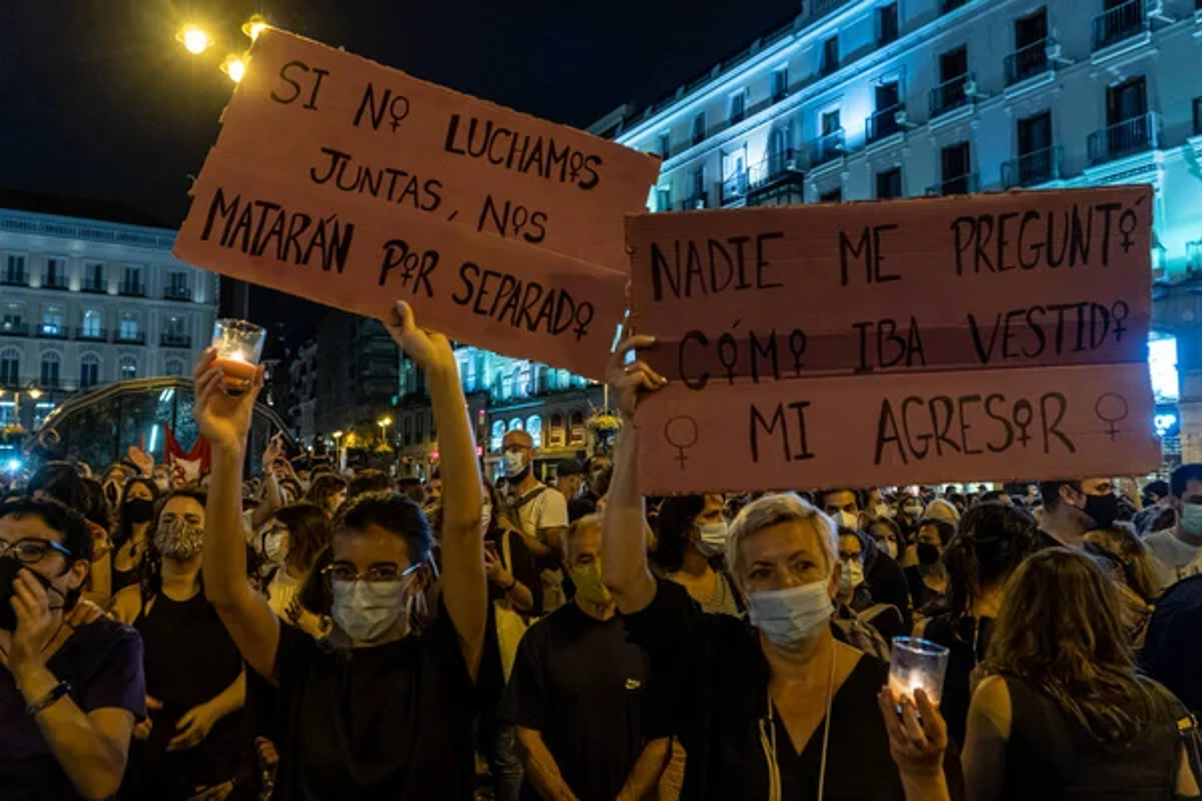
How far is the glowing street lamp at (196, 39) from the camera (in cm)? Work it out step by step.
Opposite edges: (178, 39), (211, 39)
Real span ≈ 25.7 cm
Span in pixels = 211 - 178 = 33 px
Focal length ≈ 970 px
Depth = focal length · real span / span in pixels = 970 · 25.7 / 33 = 755.4 cm
